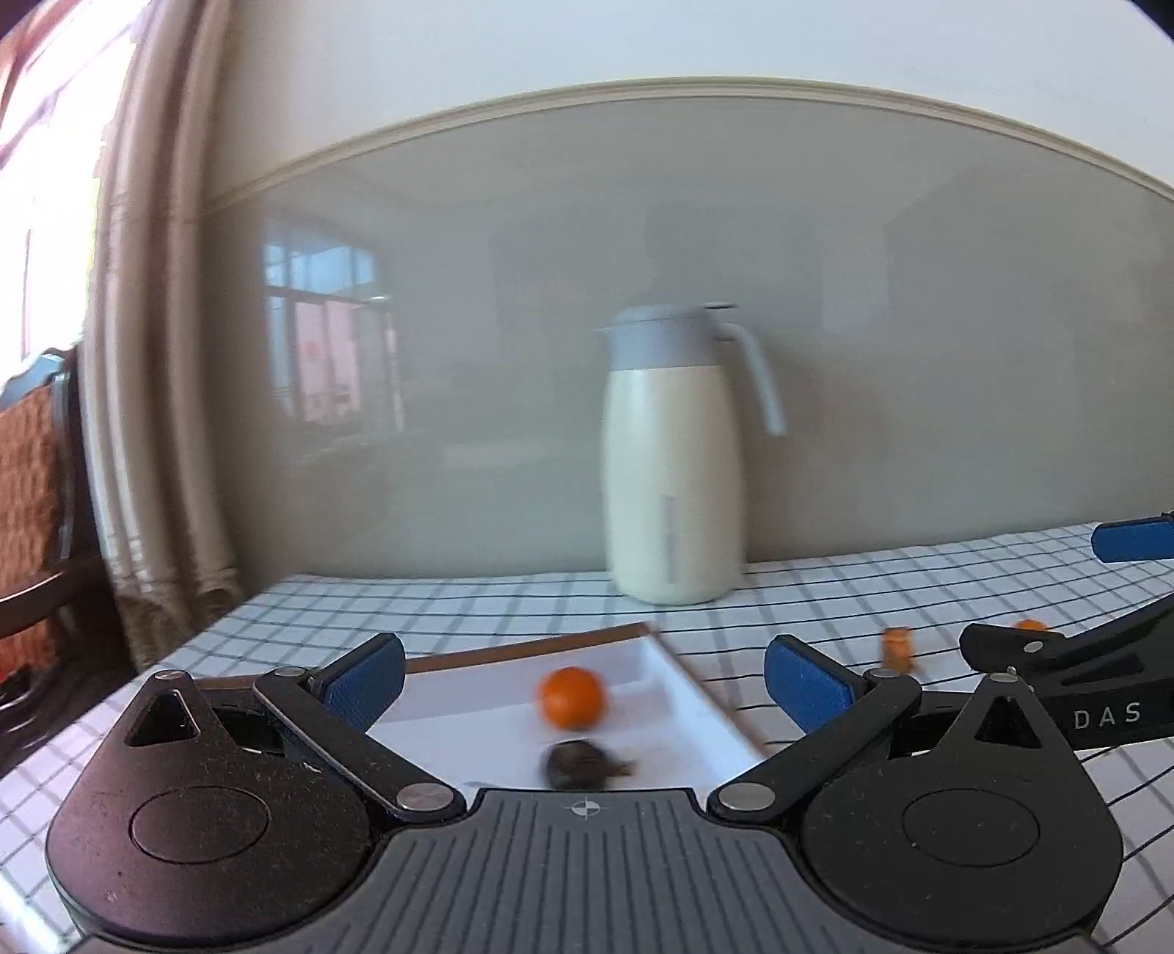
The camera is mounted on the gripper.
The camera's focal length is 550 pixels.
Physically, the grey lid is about 96 mm in length.
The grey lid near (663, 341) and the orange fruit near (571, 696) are 305 mm apart.
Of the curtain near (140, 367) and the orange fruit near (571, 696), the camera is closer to the orange fruit.
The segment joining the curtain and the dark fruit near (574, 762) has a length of 685 mm.
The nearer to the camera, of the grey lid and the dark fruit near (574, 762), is the dark fruit.
